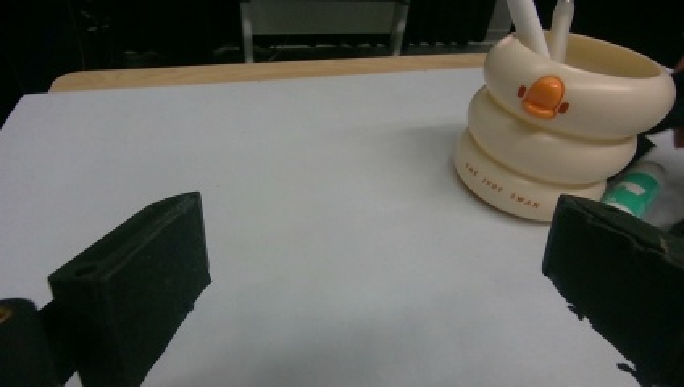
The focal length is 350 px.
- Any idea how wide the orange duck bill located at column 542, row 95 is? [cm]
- Best guess: 1.7 cm.
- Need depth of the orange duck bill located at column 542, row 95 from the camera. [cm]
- 18.2 cm.
